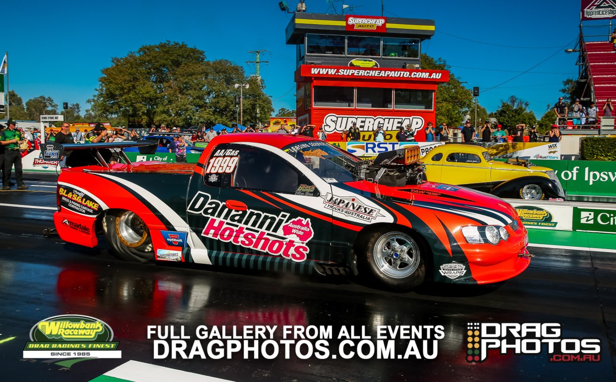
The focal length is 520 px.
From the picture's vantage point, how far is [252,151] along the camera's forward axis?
5.96 m

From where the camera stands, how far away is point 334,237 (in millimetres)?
5445

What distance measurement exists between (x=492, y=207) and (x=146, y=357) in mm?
3671

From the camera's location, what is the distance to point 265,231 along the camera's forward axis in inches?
223

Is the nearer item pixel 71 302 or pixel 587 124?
pixel 71 302

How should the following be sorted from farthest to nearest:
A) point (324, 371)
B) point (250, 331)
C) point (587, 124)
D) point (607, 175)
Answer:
point (587, 124), point (607, 175), point (250, 331), point (324, 371)

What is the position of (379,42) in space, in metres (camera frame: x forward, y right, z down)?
(29.92, 4.14, -8.56)

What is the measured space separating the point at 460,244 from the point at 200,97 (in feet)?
156

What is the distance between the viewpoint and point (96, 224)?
22.1 feet

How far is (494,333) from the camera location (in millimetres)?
4508

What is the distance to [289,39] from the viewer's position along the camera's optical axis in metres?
31.4

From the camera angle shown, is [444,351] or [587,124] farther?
[587,124]

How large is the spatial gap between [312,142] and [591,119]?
75.5 feet

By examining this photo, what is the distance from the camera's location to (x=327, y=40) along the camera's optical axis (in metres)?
29.6

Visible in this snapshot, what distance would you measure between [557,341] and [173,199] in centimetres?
424

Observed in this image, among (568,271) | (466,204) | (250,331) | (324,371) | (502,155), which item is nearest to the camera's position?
(324,371)

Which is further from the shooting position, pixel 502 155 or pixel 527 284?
pixel 502 155

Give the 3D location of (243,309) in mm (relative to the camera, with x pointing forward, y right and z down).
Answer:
(5051, -624, 1150)

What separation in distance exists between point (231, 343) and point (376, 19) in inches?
1079

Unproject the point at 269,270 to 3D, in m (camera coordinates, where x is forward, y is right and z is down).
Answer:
(6.14, -0.45, 0.94)

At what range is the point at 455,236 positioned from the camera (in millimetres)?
5035

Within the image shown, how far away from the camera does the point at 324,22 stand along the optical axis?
95.0 ft

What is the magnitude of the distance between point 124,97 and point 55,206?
5380cm
